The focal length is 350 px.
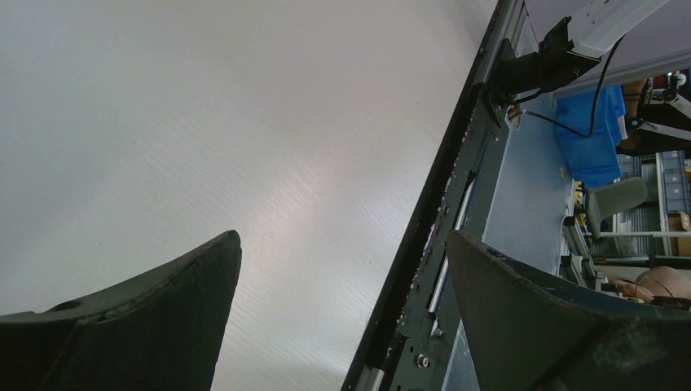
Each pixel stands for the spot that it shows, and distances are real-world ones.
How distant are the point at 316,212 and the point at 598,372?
0.847 feet

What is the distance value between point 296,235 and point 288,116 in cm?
9.9

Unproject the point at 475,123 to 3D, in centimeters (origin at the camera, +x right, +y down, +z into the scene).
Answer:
(20.0, -11.9, 55.3)

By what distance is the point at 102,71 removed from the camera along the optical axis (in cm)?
20.1

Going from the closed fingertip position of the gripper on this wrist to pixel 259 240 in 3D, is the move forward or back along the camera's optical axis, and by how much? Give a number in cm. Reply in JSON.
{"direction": "forward", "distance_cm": 11.7}

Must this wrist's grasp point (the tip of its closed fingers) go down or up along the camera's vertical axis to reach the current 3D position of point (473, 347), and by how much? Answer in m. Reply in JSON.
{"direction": "down", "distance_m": 0.034}

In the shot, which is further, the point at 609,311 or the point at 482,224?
the point at 482,224

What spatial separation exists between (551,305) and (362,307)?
0.914 feet

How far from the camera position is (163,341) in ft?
0.284

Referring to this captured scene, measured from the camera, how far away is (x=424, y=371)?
391 mm

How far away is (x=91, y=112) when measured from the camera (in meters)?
0.195

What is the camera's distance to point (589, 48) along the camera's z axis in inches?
20.03

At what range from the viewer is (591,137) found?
89.1 centimetres

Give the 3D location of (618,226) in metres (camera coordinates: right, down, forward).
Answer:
(2.796, 0.292, 3.608)

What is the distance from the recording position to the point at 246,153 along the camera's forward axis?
0.866ft

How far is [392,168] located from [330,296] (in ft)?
0.523

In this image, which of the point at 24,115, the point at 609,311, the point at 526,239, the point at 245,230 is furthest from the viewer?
the point at 526,239

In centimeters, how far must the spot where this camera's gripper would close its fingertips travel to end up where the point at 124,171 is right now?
14.5

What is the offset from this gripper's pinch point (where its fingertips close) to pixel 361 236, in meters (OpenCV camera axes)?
(0.015, 0.020, 0.199)

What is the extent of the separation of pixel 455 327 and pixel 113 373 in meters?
0.443

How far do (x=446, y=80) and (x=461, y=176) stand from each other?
0.141 m

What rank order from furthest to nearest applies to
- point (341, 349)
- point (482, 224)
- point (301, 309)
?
point (482, 224) → point (341, 349) → point (301, 309)

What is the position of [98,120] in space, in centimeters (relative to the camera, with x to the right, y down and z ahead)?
(-14.2, -4.5, 19.8)

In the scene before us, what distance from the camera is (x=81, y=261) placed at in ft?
0.614

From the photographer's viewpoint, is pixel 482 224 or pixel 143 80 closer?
pixel 143 80

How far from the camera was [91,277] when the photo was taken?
0.189 m
